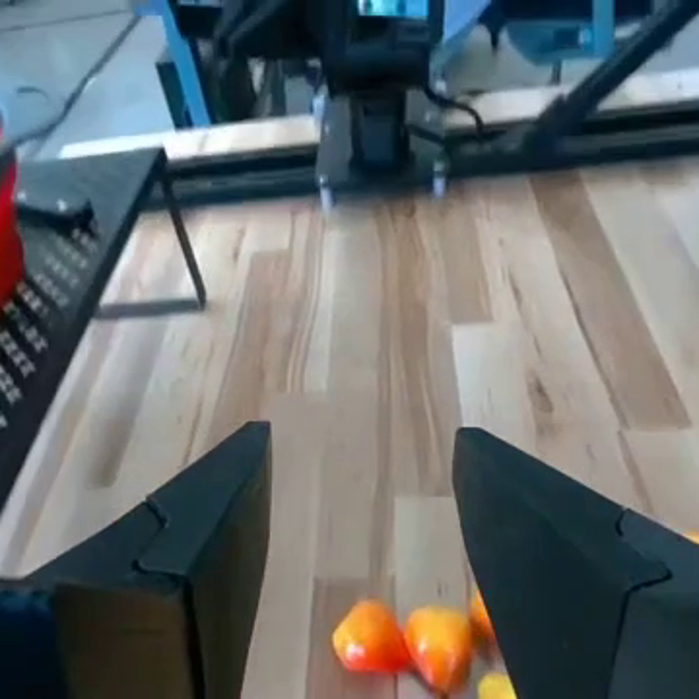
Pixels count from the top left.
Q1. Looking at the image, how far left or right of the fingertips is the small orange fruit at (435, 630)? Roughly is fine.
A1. It comes to 0.05 meters to the right.

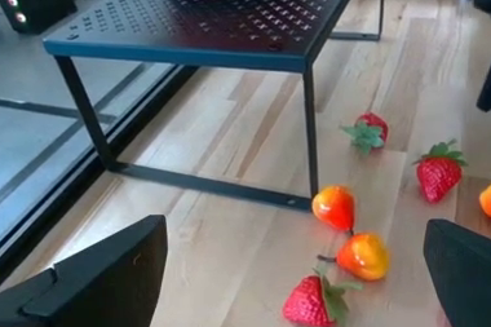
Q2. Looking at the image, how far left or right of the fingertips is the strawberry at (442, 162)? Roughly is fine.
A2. It comes to 0.13 meters to the right.

